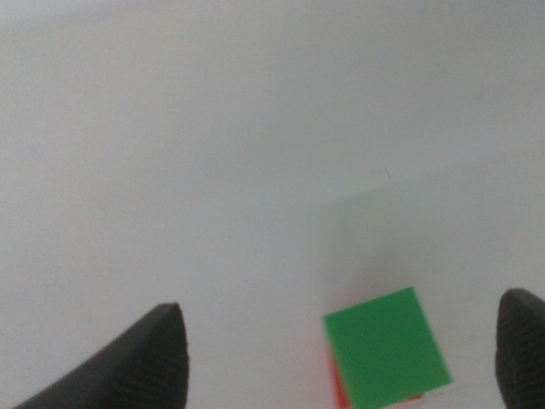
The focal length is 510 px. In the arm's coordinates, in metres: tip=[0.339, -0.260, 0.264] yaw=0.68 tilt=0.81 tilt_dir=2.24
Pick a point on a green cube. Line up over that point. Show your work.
Green cube: at (387, 348)
Spot straight below the gripper: (347, 384)
Error right in the picture ~ 0.018 m
Error up in the picture ~ 0.015 m
Picture right, in the arm's axes = (cos(yaw), sin(yaw)) = (cos(0.68), sin(0.68)) = (0.778, 0.629)
Picture up, in the arm's axes = (-sin(yaw), cos(yaw)) = (-0.629, 0.778)
Move = error right * picture right + error up * picture up = 0.018 * (0.778, 0.629) + 0.015 * (-0.629, 0.778) = (0.005, 0.023) m
Goal = tip + move = (0.339, -0.260) + (0.005, 0.023) = (0.344, -0.237) m
Length of the move = sqrt(0.005**2 + 0.023**2) = 0.024 m
Lined up before the move (within 0.02 m)? 0.024 >= 0.02, so no
